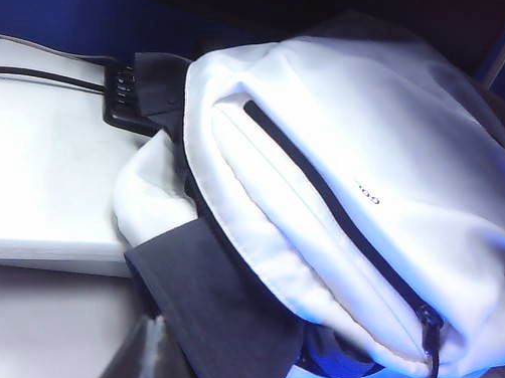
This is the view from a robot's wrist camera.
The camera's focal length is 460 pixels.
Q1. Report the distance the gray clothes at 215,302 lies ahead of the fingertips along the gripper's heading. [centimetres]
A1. approx. 12.7 cm

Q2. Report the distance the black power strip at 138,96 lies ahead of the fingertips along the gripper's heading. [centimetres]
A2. approx. 33.0 cm

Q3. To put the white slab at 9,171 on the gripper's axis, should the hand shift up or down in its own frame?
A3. down

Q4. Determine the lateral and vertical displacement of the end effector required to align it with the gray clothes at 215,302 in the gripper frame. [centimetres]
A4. 1.8 cm to the right / 13.6 cm down

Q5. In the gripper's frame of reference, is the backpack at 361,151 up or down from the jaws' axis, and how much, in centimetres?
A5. 7.3 cm down

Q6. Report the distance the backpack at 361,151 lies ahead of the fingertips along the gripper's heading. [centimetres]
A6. approx. 19.9 cm

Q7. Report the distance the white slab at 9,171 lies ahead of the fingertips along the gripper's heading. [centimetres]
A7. approx. 23.3 cm

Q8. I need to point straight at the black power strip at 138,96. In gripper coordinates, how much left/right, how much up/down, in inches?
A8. 2.0 in to the left / 3.5 in down

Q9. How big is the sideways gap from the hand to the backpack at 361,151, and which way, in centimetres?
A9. 11.5 cm to the right

